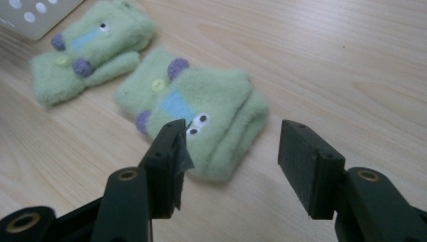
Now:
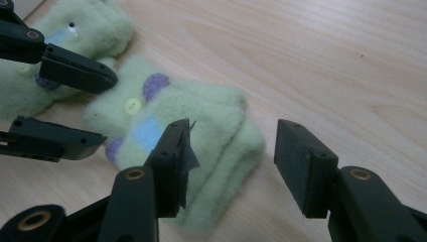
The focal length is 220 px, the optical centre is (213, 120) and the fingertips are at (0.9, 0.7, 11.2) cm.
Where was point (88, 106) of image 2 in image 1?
[119, 86]
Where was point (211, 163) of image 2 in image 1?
[228, 121]
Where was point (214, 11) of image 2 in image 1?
[221, 16]
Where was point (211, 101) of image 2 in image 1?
[225, 78]
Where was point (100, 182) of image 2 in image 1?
[128, 149]
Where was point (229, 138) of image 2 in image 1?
[241, 103]
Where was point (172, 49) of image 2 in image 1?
[187, 45]
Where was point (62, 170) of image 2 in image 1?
[95, 143]
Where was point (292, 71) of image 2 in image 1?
[288, 59]
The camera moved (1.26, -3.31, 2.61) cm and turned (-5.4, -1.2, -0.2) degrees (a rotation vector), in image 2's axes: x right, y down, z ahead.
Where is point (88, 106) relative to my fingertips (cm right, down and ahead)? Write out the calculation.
Same point in image 1: (119, 86)
Lens distortion: small
With the camera's turn undone = (119, 86) rotated by (5.4, 1.2, 0.2) degrees = (123, 64)
Parallax in y = 64 - 106 = -42 px
Pixels from centre = 64 - 120 = -56 px
Depth = (focal length * move down - pixels from centre * move ahead) / parallax = (220 * (-3.31) - (-56) * 2.61) / (-42) = (-728.2 - (-146.16)) / (-42) = -582.04 / (-42) = 13.9 cm
Right of the camera = (x - centre x) * depth / focal length = (88 - 213) * 13.9 / 220 = -7.9 cm
Down from the camera = (y - centre y) * depth / focal length = (106 - 120) * 13.9 / 220 = -0.9 cm
Offset = (right, down, depth) - fingertips = (-7.9, -0.9, 13.9) - (0.9, 0.7, 11.2) = (-8.8, -1.6, 2.7) cm
Between the fingers? no
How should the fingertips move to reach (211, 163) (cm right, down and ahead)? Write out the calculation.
Same point in image 1: (228, 121)
Lens distortion: small
With the camera's turn undone = (228, 121) rotated by (5.4, 1.2, 0.2) degrees = (233, 100)
Parallax in y = 100 - 163 = -63 px
Pixels from centre = 100 - 120 = -20 px
Depth = (focal length * move down - pixels from centre * move ahead) / parallax = (220 * (-3.31) - (-20) * 2.61) / (-63) = (-728.2 - (-52.2)) / (-63) = -676 / (-63) = 10.7 cm
Right of the camera = (x - centre x) * depth / focal length = (211 - 213) * 10.7 / 220 = -0.1 cm
Down from the camera = (y - centre y) * depth / focal length = (163 - 120) * 10.7 / 220 = 2.1 cm
Offset = (right, down, depth) - fingertips = (-0.1, 2.1, 10.7) - (0.9, 0.7, 11.2) = (-1.0, 1.4, -0.5) cm
Between the fingers? maybe
